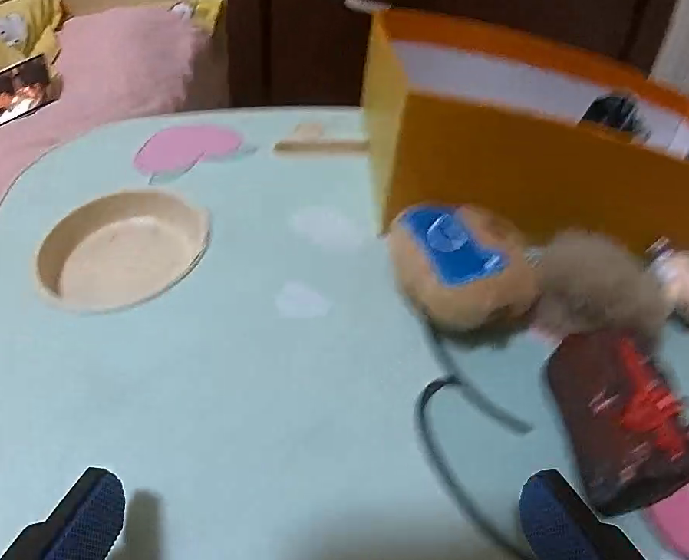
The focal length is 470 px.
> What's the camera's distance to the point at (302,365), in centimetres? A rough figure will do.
Approximately 15 centimetres
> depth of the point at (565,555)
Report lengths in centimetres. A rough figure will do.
Approximately 8 centimetres
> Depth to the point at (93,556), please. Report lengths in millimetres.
Approximately 79 millimetres
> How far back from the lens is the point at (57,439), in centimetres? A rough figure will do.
Approximately 12 centimetres
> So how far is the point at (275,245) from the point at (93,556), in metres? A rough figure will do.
Approximately 0.13 metres
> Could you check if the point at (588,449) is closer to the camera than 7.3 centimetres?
Nope
